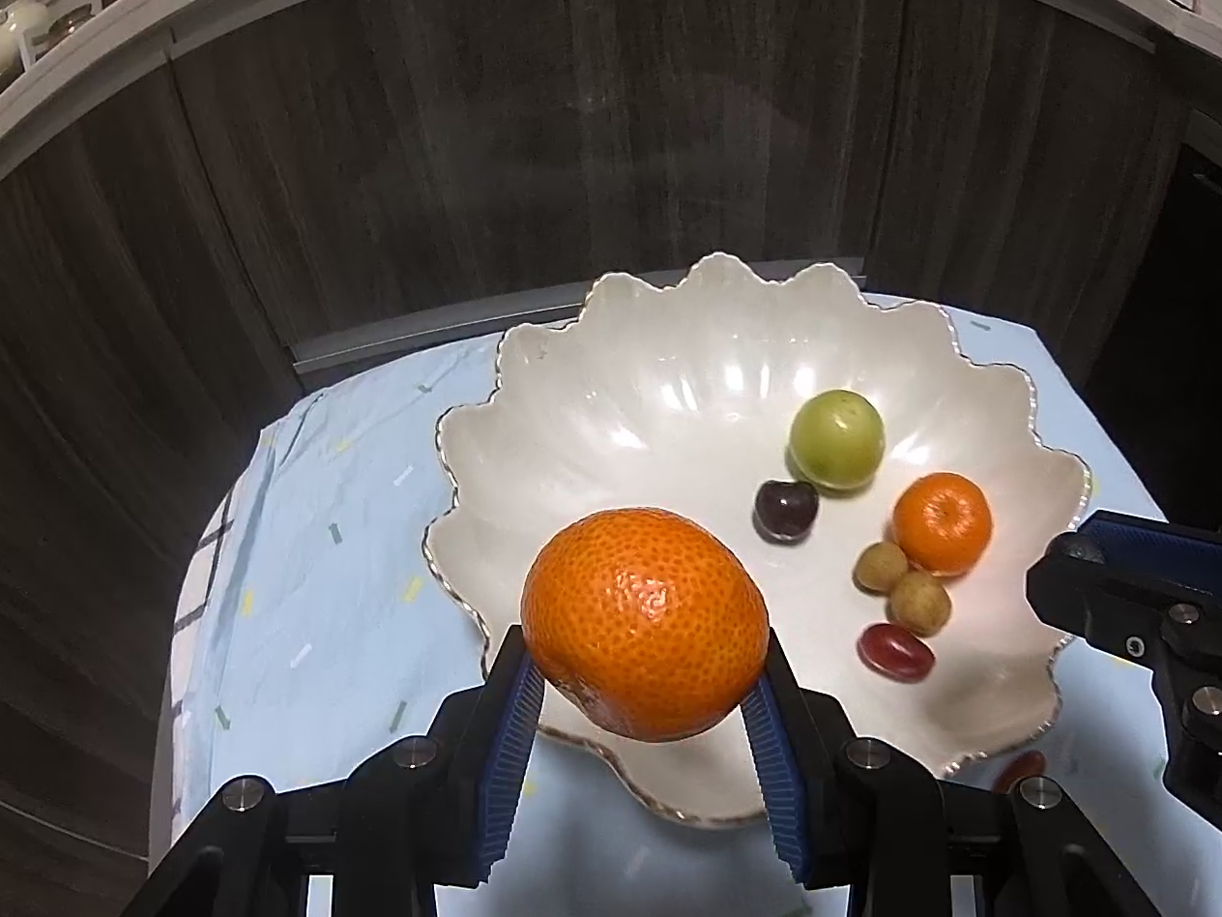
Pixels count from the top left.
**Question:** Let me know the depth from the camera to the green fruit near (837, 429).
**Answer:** 0.264 metres

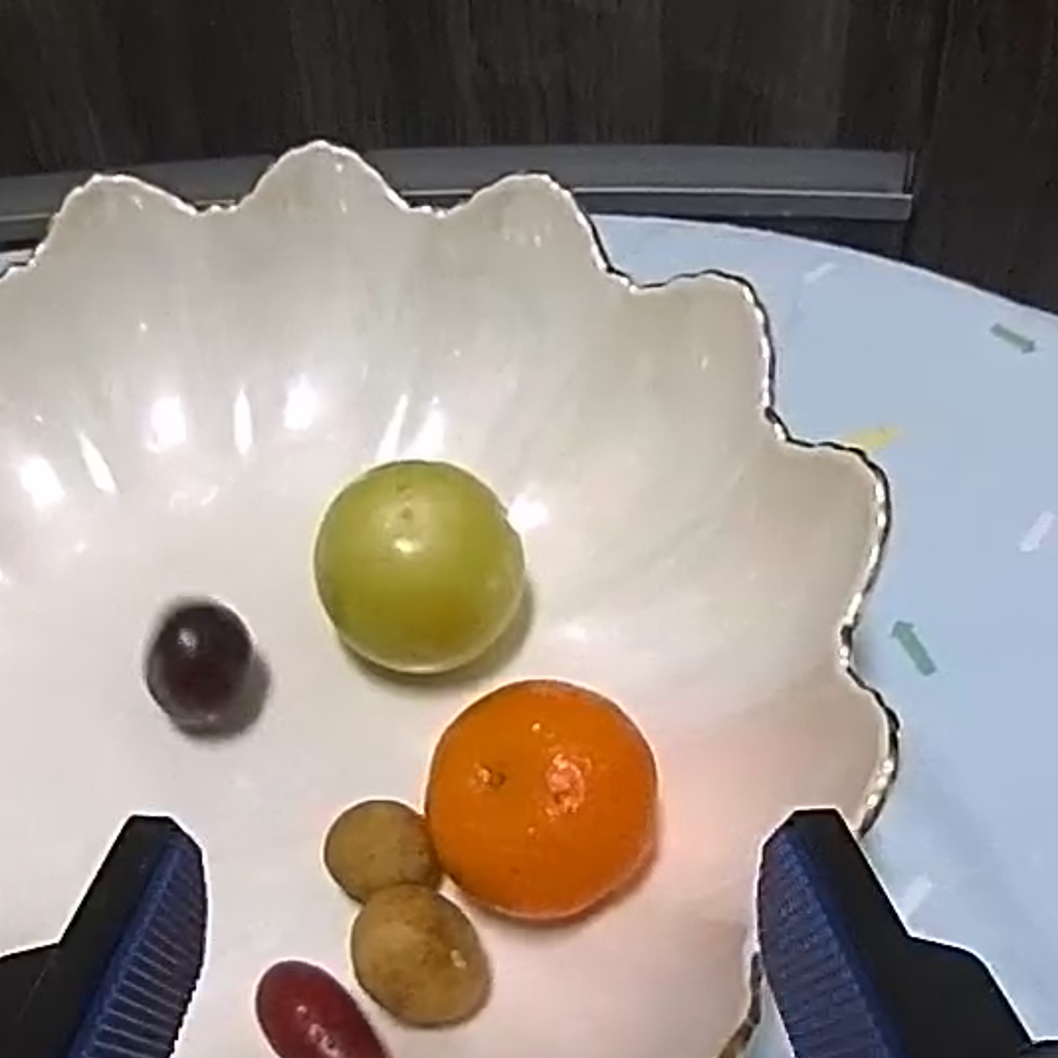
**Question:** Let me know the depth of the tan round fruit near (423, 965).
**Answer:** 0.219 metres

